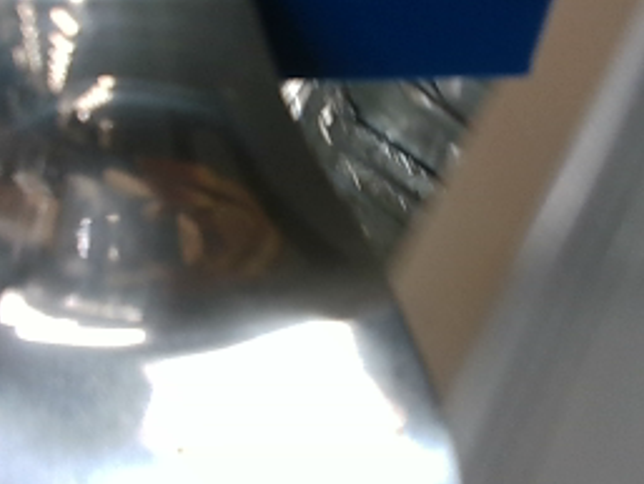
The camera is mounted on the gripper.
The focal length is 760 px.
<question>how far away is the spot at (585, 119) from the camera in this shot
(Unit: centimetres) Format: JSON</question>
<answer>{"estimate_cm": 9.9}</answer>
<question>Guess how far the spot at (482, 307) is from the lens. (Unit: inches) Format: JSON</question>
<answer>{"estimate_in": 3.9}</answer>
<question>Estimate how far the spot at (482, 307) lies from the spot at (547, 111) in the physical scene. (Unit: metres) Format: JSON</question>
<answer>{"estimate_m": 0.028}</answer>
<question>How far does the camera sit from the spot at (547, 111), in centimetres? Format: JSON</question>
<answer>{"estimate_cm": 10.3}</answer>
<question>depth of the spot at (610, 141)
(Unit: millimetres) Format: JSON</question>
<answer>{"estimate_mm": 98}</answer>
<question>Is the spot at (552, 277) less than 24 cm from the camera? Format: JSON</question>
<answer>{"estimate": true}</answer>
